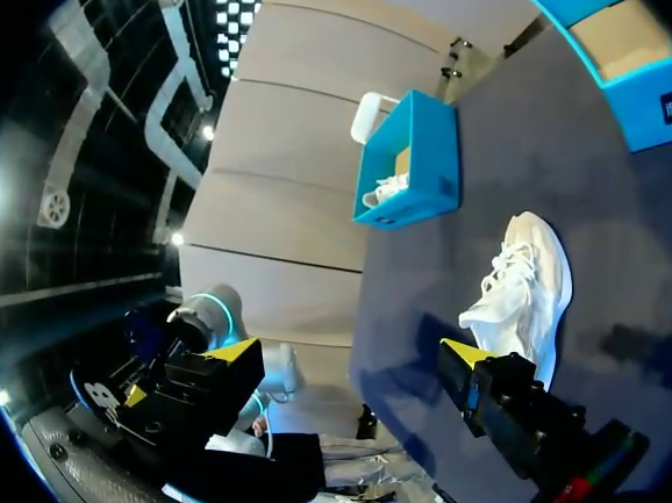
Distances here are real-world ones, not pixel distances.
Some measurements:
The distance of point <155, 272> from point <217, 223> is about 5.26 metres.
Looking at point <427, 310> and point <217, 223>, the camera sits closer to point <427, 310>.
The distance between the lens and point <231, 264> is 1.66 metres.
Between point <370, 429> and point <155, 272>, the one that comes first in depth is point <370, 429>.
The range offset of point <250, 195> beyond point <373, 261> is 0.85 metres.
